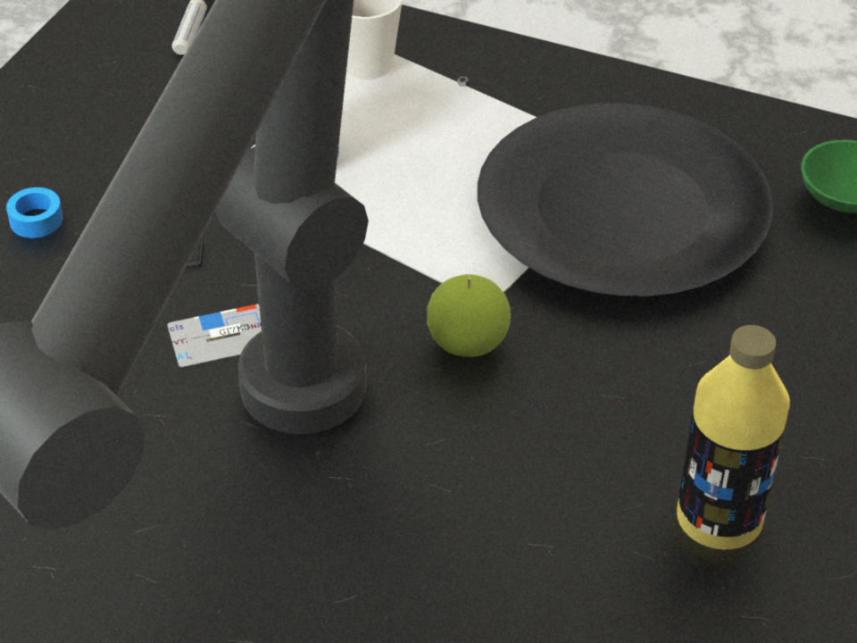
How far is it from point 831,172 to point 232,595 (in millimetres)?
703

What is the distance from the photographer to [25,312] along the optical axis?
1.474m

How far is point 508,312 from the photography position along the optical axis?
1415mm

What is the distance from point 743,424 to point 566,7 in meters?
2.164

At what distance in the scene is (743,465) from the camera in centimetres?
122.7

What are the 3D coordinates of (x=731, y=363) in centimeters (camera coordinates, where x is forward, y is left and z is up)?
(119.7, -21.1, -2.9)

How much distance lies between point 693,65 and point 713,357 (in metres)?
1.781

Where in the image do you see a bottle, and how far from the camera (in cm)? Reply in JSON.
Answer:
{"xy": [734, 444], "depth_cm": 121.2}

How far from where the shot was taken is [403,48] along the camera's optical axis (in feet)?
5.723

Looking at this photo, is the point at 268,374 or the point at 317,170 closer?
the point at 317,170

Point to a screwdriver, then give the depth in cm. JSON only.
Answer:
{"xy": [189, 26], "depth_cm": 173.7}

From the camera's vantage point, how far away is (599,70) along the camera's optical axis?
67.71 inches

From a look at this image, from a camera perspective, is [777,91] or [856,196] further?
[777,91]

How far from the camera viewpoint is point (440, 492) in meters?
1.334

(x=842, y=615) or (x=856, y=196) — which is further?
(x=856, y=196)

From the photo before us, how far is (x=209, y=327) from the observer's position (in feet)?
4.790

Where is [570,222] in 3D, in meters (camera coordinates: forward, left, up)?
(1.548, -0.128, 0.089)

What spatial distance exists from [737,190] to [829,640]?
0.480 m

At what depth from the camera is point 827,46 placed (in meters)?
3.173
